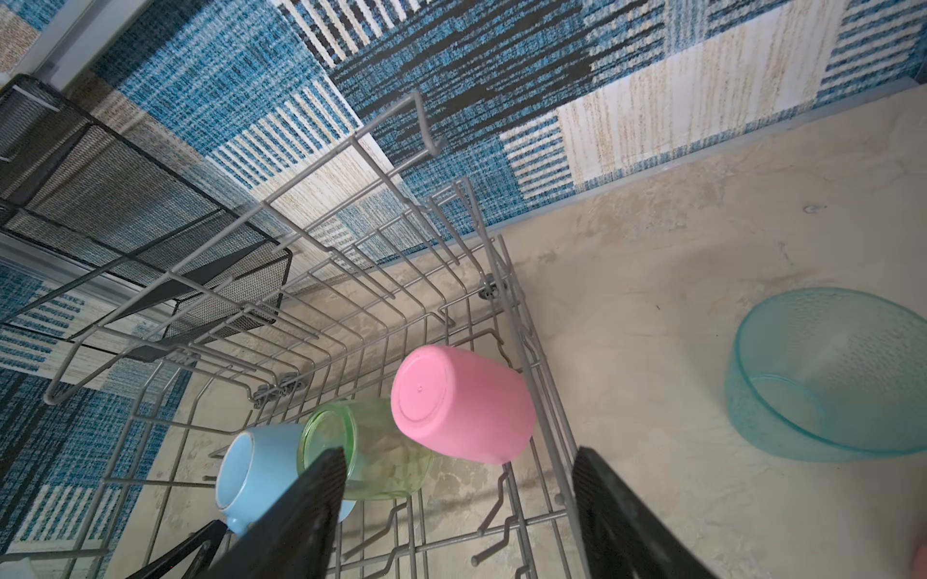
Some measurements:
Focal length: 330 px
1. Does moving the gripper forward 17cm result in the fingertips passing the pink cup? Return a boolean.
true
2. The light-blue mug doesn't move. Which way, right or left, does the pink cup need to travel in the image to reach it?
left
